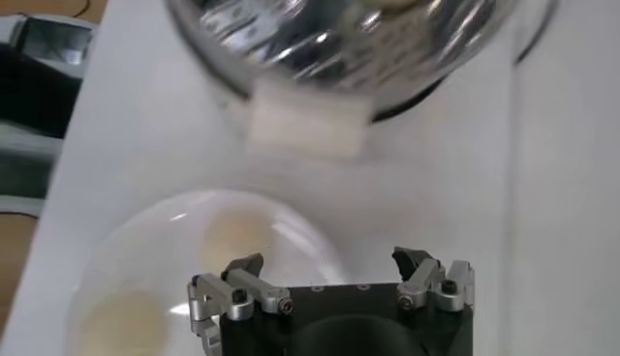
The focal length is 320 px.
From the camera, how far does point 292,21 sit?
288 millimetres

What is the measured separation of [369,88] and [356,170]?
0.164 m

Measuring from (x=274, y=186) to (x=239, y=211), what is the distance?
0.190 feet

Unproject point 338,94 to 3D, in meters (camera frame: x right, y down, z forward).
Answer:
(0.018, -0.064, 0.226)

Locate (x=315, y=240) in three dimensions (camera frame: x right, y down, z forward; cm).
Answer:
(0.3, 7.0, 39.9)

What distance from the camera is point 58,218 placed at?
0.366m

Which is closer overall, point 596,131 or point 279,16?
point 279,16

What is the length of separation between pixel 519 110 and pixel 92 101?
2.003 feet

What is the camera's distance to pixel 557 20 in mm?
532

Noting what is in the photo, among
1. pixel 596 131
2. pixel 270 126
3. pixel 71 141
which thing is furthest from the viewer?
pixel 596 131

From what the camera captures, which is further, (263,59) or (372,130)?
(372,130)

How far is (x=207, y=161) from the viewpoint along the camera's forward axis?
1.337 ft

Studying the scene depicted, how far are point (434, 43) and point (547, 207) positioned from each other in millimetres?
349

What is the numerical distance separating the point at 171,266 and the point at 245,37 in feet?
0.867

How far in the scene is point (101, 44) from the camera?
0.411 metres

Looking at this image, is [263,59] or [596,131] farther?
[596,131]

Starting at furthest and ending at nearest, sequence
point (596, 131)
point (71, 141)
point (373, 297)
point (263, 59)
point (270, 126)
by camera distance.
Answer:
point (596, 131) → point (71, 141) → point (263, 59) → point (270, 126) → point (373, 297)

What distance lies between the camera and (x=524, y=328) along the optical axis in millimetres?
440

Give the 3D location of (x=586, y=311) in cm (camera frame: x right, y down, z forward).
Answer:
(39.8, 18.6, 45.9)

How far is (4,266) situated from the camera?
3.224 feet

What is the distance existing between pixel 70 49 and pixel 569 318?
1.318 meters

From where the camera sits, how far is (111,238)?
347 mm

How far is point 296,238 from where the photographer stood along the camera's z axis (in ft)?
1.306
